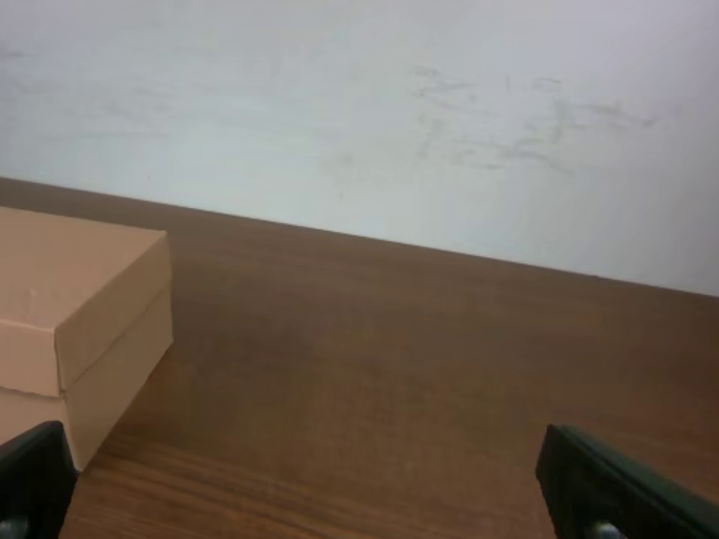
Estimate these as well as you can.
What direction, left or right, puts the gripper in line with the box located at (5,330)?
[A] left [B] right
A
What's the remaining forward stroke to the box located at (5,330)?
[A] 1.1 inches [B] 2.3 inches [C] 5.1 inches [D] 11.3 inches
C
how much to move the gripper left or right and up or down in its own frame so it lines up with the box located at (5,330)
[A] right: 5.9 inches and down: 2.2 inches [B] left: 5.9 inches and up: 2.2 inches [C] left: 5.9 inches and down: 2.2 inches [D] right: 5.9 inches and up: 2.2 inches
C
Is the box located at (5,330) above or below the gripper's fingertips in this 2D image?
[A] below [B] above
B
